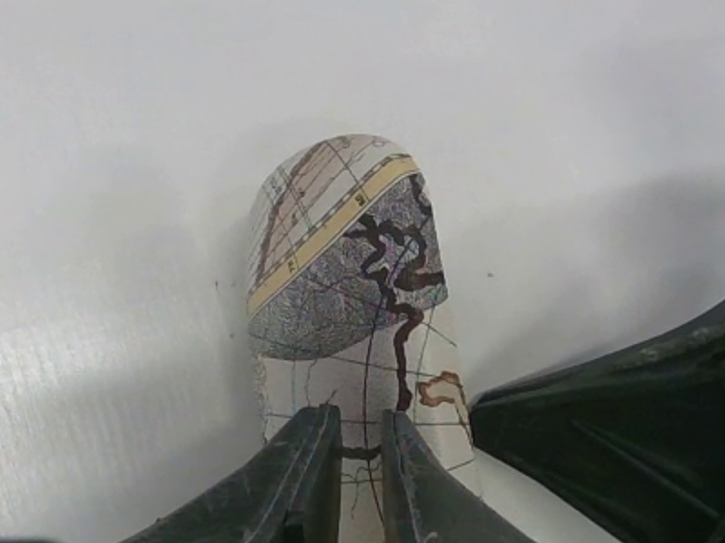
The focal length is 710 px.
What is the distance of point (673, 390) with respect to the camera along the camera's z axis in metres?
0.192

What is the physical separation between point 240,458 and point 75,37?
13.5 cm

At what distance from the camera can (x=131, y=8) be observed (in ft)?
0.749

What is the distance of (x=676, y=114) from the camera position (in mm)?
302

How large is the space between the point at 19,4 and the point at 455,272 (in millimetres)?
158

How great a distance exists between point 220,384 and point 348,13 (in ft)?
0.446

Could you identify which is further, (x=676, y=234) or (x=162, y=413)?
(x=676, y=234)

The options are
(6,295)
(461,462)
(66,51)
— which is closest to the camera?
(461,462)

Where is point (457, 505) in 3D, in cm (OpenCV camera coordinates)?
(1.2, 3.0, 8.8)

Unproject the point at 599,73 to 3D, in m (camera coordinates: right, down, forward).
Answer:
(0.095, -0.079, 0.292)

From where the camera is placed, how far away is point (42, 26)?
217 millimetres

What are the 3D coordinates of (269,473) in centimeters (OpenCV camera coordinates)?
(-1.3, 2.9, 10.0)

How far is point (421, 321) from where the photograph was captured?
147 mm

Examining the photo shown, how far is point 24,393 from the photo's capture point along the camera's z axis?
7.61 inches

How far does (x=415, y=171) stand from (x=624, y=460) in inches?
4.48

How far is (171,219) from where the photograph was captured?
0.218 meters

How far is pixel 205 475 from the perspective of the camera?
205 millimetres

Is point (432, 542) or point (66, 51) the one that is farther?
point (66, 51)

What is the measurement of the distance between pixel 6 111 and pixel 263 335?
10.9 cm

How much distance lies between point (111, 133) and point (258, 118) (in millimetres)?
46

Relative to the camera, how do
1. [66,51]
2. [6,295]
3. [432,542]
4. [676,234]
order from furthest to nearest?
1. [676,234]
2. [66,51]
3. [6,295]
4. [432,542]

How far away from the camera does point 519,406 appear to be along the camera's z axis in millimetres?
219

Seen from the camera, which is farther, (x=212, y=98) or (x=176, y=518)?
(x=212, y=98)
